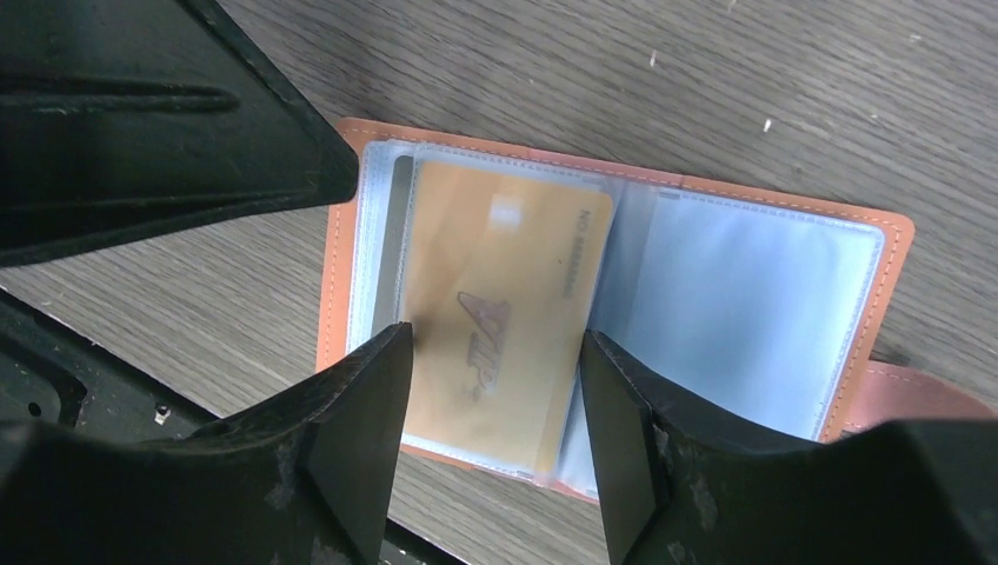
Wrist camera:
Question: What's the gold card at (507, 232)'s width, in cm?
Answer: Approximately 5.5 cm.

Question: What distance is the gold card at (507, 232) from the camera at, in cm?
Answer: About 14.2 cm from the camera.

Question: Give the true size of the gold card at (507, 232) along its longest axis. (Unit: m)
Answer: I'd guess 0.085 m.

